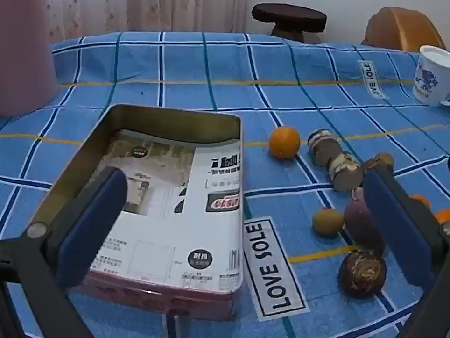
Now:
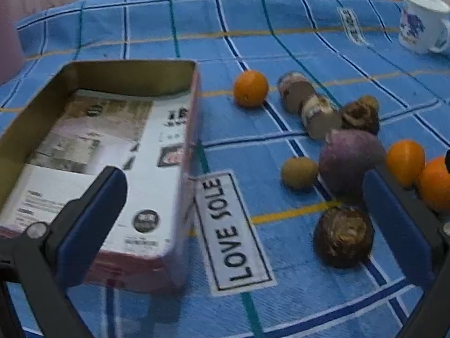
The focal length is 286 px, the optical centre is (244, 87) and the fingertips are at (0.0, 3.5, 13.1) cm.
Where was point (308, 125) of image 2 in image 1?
[334, 179]
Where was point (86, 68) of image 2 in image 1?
[132, 110]
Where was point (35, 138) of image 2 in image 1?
[85, 175]
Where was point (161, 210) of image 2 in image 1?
[213, 250]
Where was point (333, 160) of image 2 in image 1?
[358, 214]
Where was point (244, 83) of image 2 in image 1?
[280, 139]
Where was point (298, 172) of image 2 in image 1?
[327, 222]
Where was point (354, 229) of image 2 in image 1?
[372, 269]
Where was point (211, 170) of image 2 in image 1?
[253, 216]
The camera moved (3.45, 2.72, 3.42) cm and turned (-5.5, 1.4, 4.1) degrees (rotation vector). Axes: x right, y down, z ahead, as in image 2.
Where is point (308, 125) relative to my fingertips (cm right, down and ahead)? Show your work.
In image 1: (334, 179)
Lens distortion: too large to triangulate
Estimated depth: about 23.9 cm
Right of the camera: about 5.5 cm
Down from the camera: about 3.2 cm
From the fingertips = (right, down, depth) - fingertips = (5.5, 3.2, 23.9) - (0.0, 3.5, 13.1) = (5.5, -0.3, 10.8) cm
If I closed now, would that point be between the fingertips? no
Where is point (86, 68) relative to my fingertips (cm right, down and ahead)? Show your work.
In image 1: (132, 110)
Lens distortion: too large to triangulate
Estimated depth: about 26.5 cm
Right of the camera: about -16.5 cm
Down from the camera: about -2.0 cm
From the fingertips = (right, down, depth) - fingertips = (-16.5, -2.0, 26.5) - (0.0, 3.5, 13.1) = (-16.5, -5.5, 13.4) cm
If I closed now, would that point be between the fingertips? no
